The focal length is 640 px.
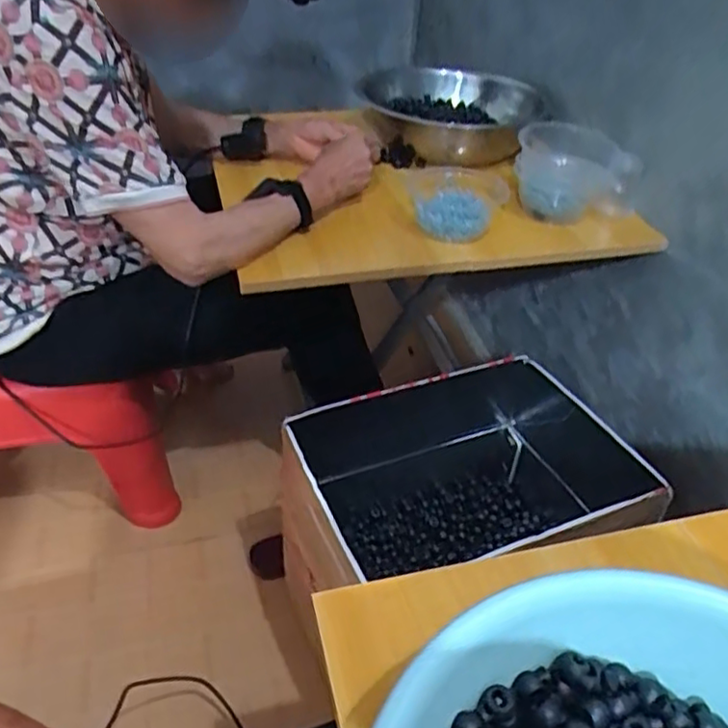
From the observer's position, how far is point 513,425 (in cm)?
99.7

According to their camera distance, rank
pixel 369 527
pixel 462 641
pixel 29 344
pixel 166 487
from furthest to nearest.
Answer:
pixel 166 487, pixel 369 527, pixel 29 344, pixel 462 641

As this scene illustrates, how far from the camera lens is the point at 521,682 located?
36.1cm

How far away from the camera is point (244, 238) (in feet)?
2.593

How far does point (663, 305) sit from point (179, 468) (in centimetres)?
84.9

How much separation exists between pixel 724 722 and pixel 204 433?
3.545 ft

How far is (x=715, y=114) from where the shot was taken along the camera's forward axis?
83.7cm

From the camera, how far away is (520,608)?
0.349 m

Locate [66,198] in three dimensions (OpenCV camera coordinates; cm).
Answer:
(-33.8, -18.8, 73.2)

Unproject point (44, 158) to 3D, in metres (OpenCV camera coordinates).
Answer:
(-0.335, -0.216, 0.675)

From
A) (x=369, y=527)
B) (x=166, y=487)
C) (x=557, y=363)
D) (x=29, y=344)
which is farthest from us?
(x=557, y=363)

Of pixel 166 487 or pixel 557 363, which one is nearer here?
pixel 166 487

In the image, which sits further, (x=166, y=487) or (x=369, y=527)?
(x=166, y=487)

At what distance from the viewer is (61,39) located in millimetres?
595

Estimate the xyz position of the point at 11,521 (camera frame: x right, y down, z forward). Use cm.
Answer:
(-58.9, 26.3, 107.5)

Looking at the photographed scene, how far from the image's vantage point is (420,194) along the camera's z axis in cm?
95.0

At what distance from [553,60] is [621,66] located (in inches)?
4.69

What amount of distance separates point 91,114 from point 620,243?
0.697m

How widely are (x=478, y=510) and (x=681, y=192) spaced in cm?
54.9

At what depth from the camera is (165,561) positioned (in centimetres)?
104.1

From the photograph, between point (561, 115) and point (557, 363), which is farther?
point (557, 363)

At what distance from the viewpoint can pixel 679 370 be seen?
2.899ft

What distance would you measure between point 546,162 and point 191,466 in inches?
31.01
